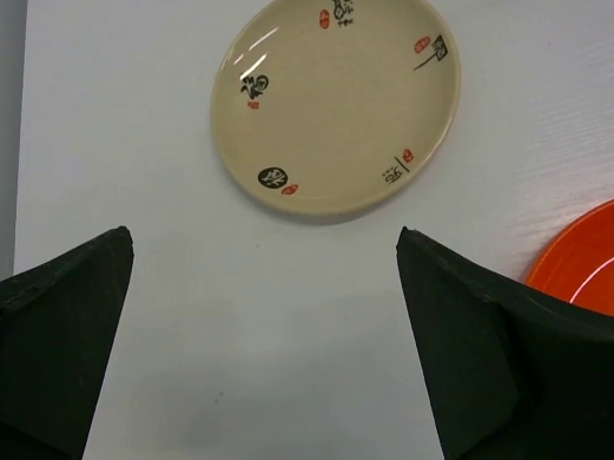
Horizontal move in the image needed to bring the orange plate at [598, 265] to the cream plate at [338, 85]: left.
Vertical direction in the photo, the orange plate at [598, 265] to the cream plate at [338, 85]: up.
